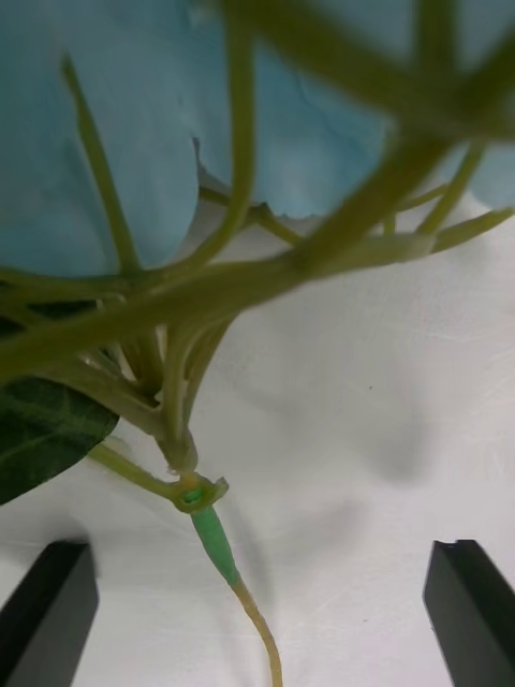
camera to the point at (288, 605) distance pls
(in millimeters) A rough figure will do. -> 129 mm.
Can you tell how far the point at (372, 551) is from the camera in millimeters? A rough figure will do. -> 126 mm.
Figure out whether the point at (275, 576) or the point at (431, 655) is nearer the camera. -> The point at (275, 576).
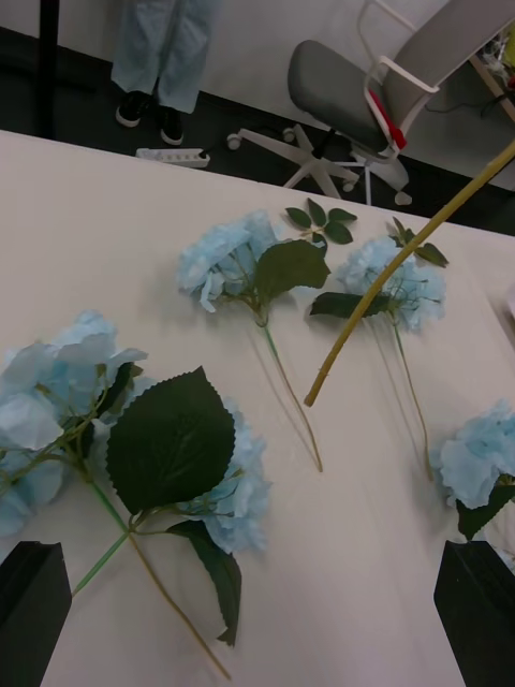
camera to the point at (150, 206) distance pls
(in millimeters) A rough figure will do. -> 508 mm.
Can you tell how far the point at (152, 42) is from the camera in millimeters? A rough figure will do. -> 1562 mm.
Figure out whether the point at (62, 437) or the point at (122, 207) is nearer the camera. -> The point at (62, 437).
